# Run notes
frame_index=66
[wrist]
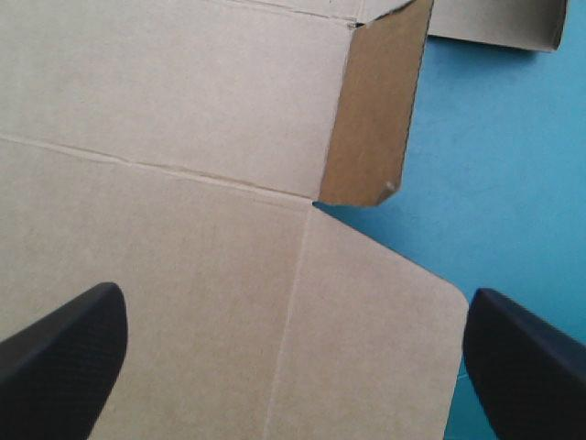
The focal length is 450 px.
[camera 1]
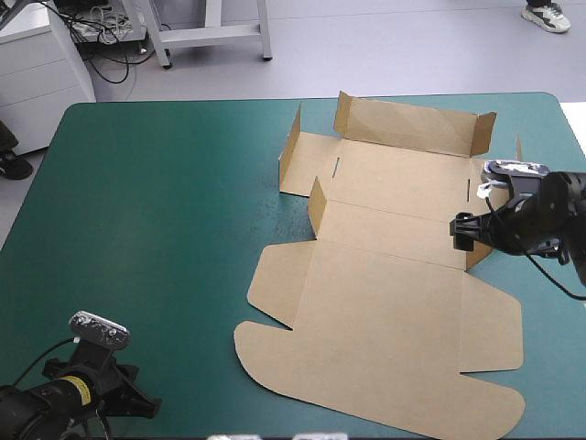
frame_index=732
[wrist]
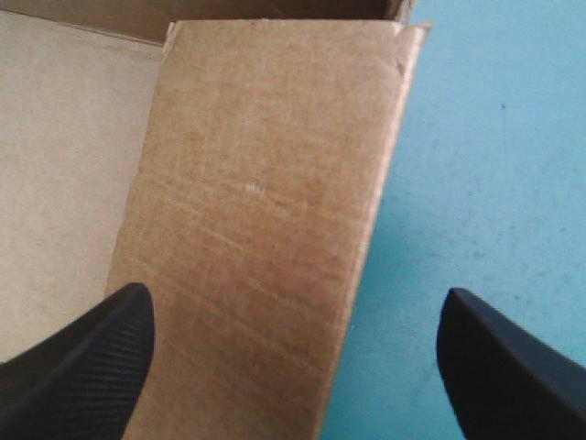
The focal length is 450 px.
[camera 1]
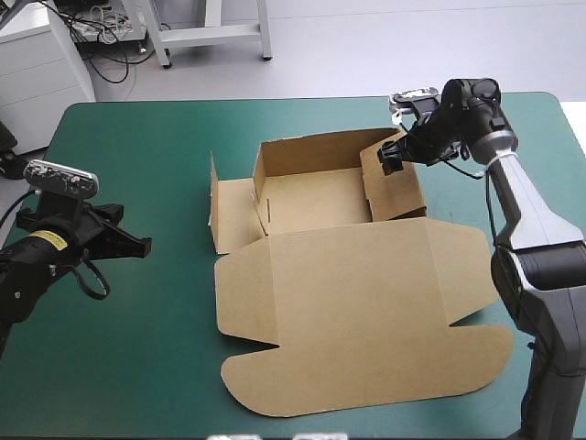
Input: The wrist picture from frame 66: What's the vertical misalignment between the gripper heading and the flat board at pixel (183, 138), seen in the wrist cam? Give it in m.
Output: 0.013 m up in the wrist view.
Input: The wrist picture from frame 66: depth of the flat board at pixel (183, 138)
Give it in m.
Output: About 0.261 m from the camera.
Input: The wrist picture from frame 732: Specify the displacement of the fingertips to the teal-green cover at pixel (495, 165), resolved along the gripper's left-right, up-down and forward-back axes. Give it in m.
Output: It needs 0.093 m right, 0.013 m up and 0.101 m forward.
